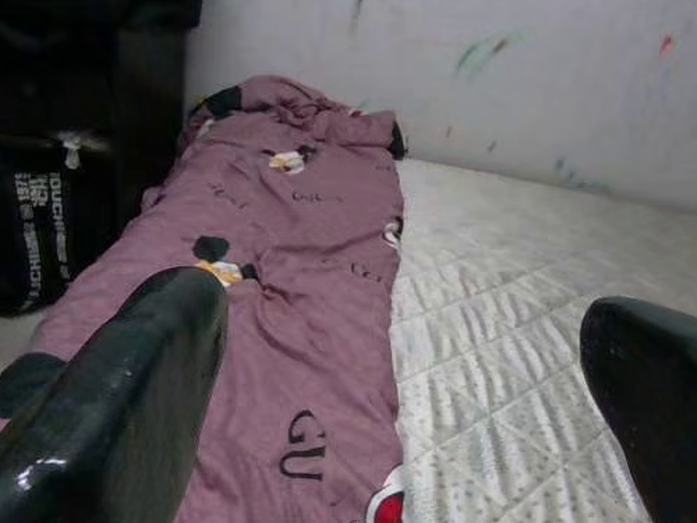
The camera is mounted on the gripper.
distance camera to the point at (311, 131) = 1.323 m
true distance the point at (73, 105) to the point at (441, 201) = 0.752 m
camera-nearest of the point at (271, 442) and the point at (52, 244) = The point at (271, 442)
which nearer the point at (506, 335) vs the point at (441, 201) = The point at (506, 335)
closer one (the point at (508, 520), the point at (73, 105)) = The point at (508, 520)
